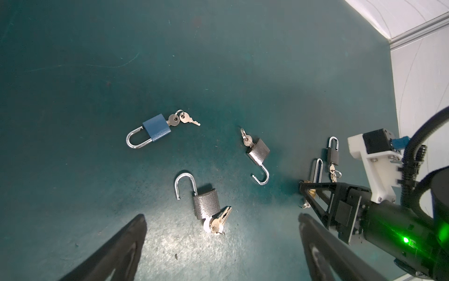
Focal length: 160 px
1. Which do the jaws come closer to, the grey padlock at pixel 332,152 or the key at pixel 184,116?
The hand is nearer to either the grey padlock at pixel 332,152 or the key at pixel 184,116, and that one is the key.
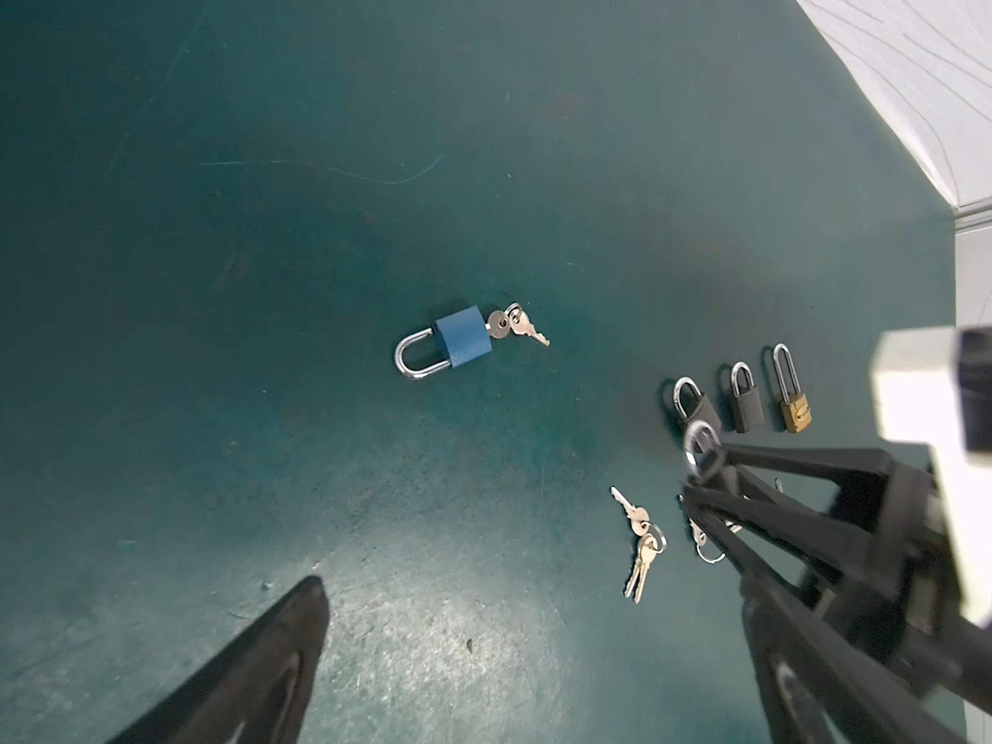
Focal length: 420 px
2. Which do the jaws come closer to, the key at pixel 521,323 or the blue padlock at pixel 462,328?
The hand is nearer to either the key at pixel 521,323 or the blue padlock at pixel 462,328, and that one is the blue padlock.
